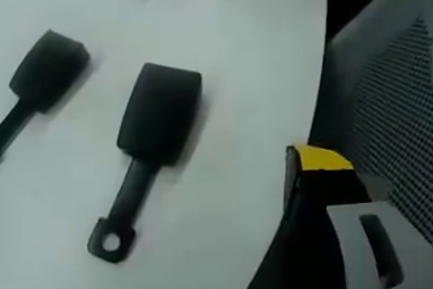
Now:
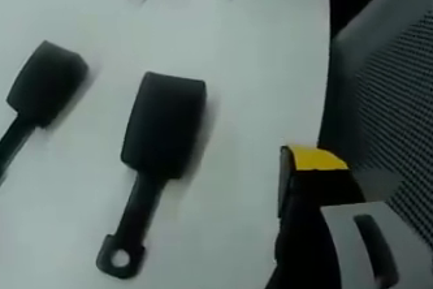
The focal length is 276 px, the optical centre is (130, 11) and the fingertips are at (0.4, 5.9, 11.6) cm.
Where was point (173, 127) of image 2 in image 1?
[169, 115]
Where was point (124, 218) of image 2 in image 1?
[116, 202]
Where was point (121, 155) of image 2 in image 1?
[117, 141]
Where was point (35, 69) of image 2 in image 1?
[38, 57]
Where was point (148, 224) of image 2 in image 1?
[140, 209]
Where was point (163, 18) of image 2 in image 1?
[164, 15]
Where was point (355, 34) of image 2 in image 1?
[349, 39]
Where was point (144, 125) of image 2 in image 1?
[141, 113]
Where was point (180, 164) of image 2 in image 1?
[174, 151]
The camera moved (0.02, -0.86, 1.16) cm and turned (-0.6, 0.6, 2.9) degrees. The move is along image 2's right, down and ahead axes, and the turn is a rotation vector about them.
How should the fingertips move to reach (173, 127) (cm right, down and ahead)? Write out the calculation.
Match in image 1: (169, 115)
Lens distortion: too large to triangulate
Depth: about 17.5 cm
Right of the camera: about 3.0 cm
Down from the camera: about 7.9 cm
From the fingertips = (right, down, depth) - fingertips = (3.0, 7.9, 17.5) - (0.4, 5.9, 11.6) = (2.6, 2.0, 5.9) cm
If I closed now, would that point be between the fingertips? no
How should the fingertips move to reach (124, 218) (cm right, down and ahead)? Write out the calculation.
Match in image 1: (116, 202)
Lens distortion: too large to triangulate
Depth: about 15.1 cm
Right of the camera: about -0.4 cm
Down from the camera: about 14.2 cm
From the fingertips = (right, down, depth) - fingertips = (-0.4, 14.2, 15.1) - (0.4, 5.9, 11.6) = (-0.8, 8.3, 3.5) cm
If I closed now, would that point be between the fingertips? no
